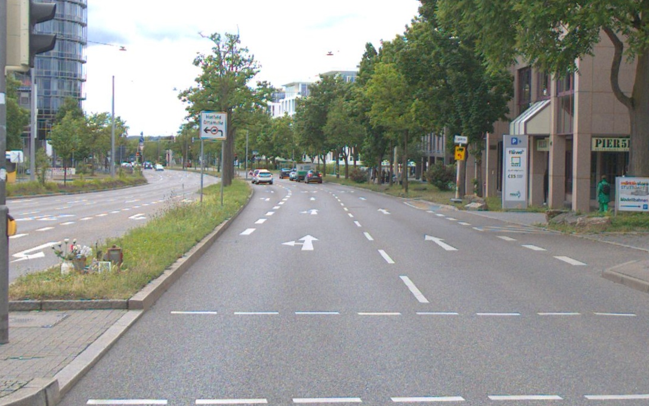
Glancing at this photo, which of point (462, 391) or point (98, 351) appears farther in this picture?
point (98, 351)

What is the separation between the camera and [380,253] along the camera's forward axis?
1922cm

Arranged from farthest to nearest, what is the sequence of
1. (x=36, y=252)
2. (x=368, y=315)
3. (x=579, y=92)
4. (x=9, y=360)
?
(x=579, y=92) > (x=36, y=252) > (x=368, y=315) > (x=9, y=360)

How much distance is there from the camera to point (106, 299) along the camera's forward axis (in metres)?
10.7

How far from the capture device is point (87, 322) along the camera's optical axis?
31.7 feet

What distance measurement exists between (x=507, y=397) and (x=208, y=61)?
73.4 meters

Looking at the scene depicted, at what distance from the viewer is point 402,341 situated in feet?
29.8

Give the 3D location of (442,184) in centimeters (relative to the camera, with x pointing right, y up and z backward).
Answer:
(861, 129, -7027)

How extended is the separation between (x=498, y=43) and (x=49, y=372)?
22.3 meters

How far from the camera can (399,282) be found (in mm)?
13995

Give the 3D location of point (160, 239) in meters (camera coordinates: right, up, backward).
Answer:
(-3.30, -0.69, -19.49)

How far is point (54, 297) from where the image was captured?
35.4 feet

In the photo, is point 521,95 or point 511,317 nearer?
point 511,317

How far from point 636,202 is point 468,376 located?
802 inches

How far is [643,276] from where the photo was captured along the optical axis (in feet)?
46.3

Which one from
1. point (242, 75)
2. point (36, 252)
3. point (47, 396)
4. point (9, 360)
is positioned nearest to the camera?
point (47, 396)

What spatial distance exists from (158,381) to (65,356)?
1.18 m

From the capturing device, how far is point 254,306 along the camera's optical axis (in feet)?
36.9

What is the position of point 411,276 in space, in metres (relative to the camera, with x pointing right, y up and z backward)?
(1.35, -1.07, -14.89)

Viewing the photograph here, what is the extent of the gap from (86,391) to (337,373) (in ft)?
6.20

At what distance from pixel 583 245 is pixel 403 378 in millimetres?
15124

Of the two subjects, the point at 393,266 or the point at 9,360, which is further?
the point at 393,266

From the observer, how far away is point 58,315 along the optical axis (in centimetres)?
1015
